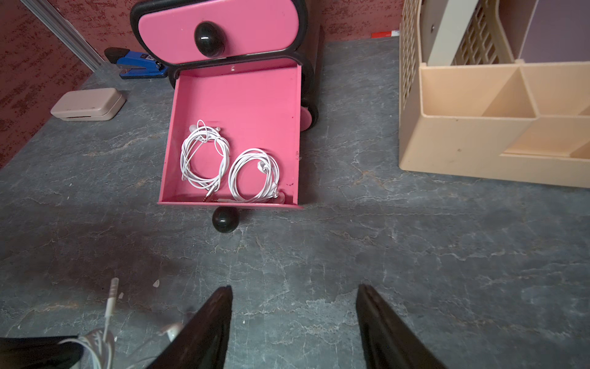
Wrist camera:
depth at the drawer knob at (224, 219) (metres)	0.229
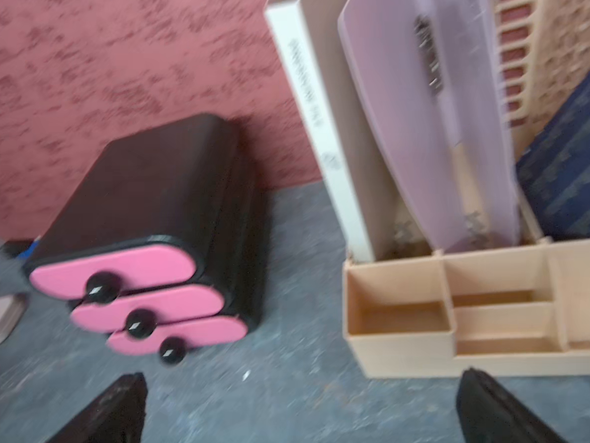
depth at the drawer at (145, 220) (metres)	0.312
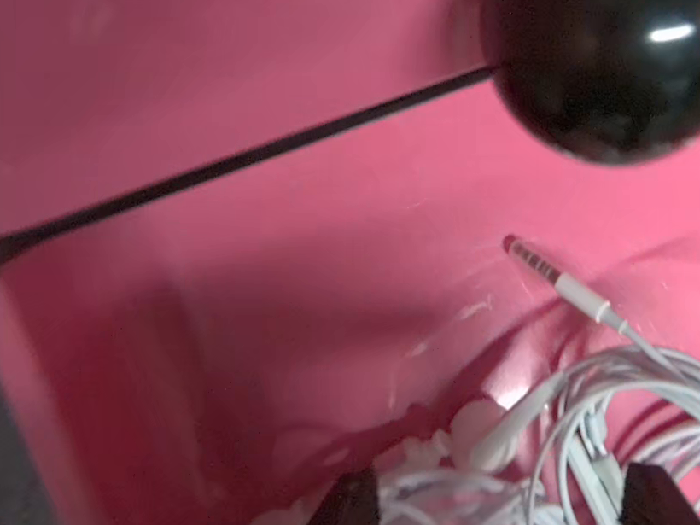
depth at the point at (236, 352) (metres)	0.135
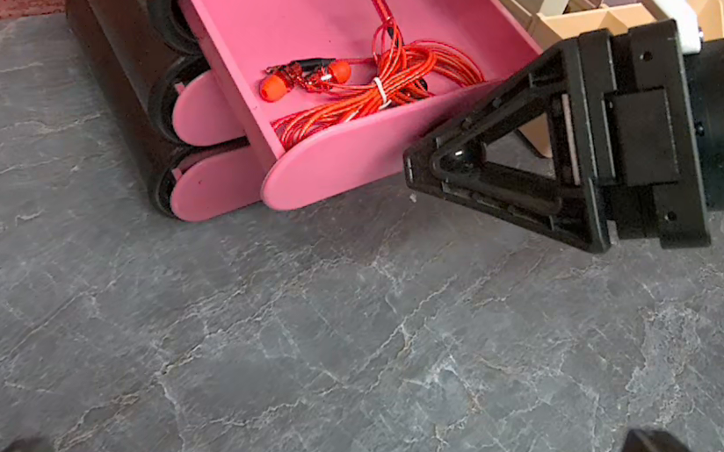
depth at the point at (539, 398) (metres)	0.365
